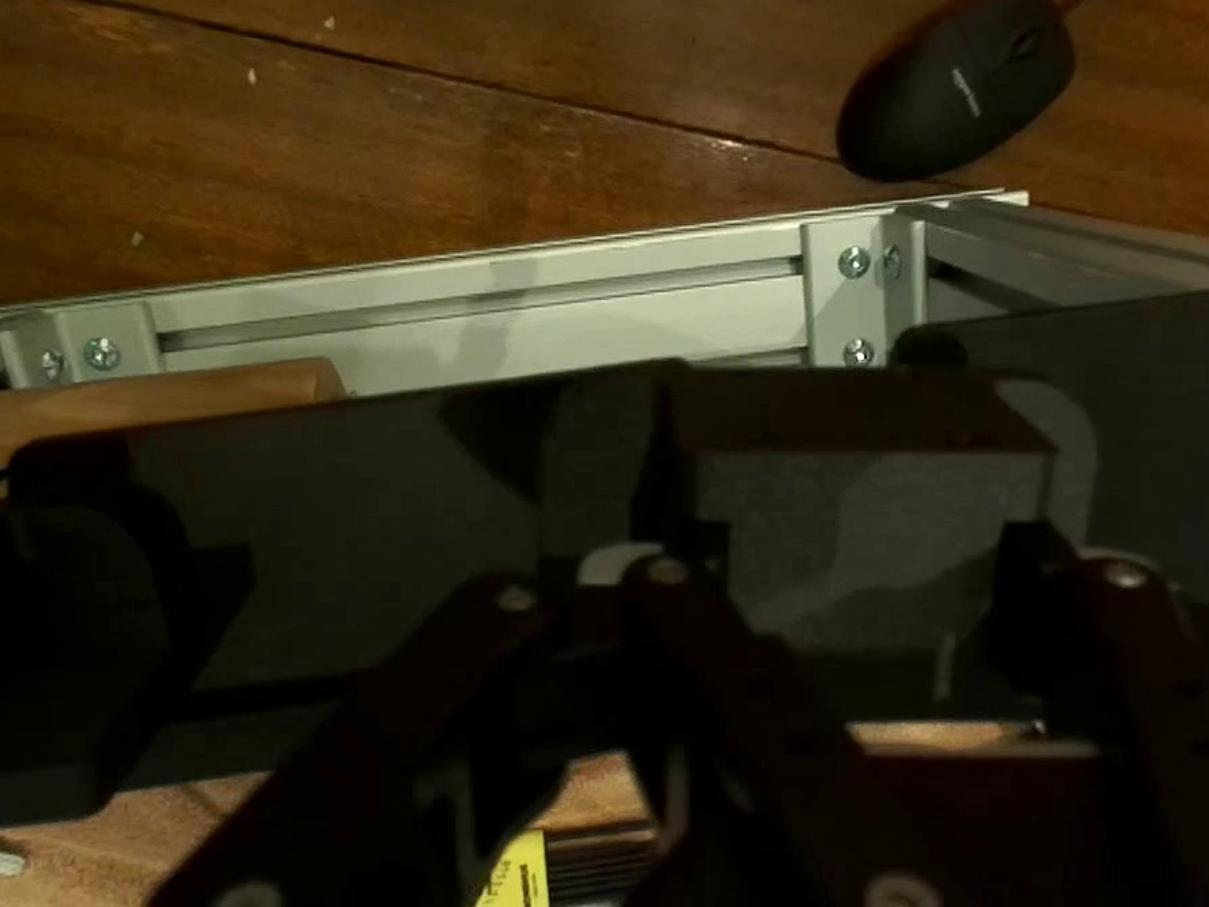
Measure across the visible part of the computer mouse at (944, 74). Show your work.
Real size ≈ 6.0 cm
Edge pixels: (914, 34), (997, 146)
Size in the image = √((997 − 914)² + (146 − 34)²) = 139 px
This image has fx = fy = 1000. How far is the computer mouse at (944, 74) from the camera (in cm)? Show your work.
Distance from the camera = focal length × real size ÷ size in the image = 1000 × 6.0 ÷ 139 = 43.2 cm
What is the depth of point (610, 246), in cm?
42.1
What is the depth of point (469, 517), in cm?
20.8
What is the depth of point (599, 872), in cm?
53.4
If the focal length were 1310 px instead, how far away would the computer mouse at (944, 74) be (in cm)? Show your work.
Distance from the camera = focal length × real size ÷ size in the image = 1310 × 6.0 ÷ 139 = 56.5 cm
